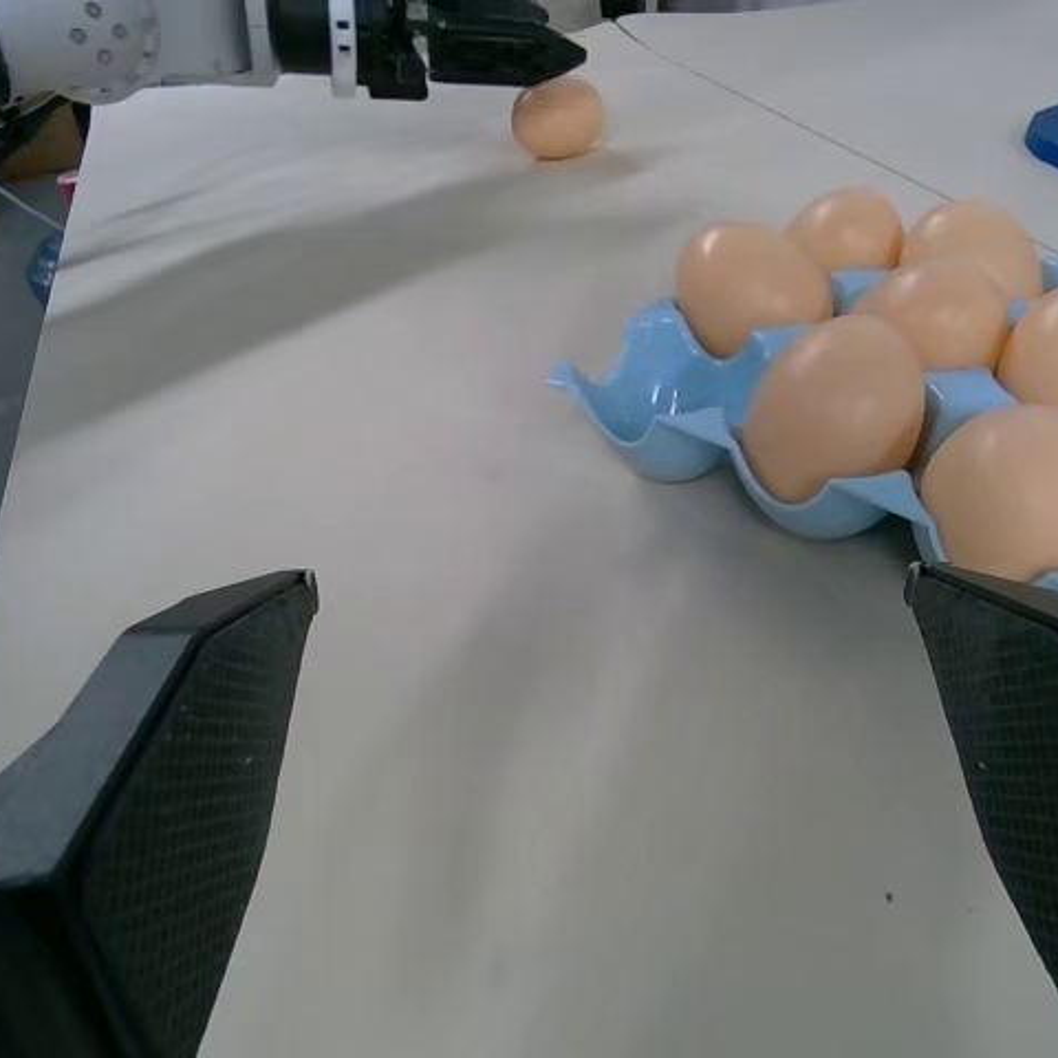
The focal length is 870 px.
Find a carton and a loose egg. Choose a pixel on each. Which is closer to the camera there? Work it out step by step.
Carton: pixel (638, 419), depth ≈ 26.2 cm
Loose egg: pixel (556, 120), depth ≈ 45.8 cm
Compare the depths: 26.2 < 45.8
Answer: carton
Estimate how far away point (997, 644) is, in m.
0.084
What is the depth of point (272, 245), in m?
0.428
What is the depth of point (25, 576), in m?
0.247
